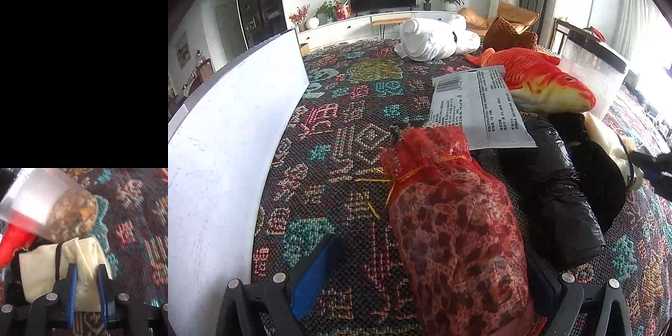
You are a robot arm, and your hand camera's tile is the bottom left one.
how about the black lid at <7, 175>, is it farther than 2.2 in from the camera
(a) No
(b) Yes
b

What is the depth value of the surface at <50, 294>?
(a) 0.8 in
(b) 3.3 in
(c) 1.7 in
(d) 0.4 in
b

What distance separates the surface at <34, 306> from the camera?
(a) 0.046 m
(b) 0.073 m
b

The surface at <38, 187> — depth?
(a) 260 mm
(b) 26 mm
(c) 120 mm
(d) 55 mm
c

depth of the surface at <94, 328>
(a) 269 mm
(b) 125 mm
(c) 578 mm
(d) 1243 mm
b

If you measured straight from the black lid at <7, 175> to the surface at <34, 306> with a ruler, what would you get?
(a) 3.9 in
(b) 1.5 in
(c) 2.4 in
a

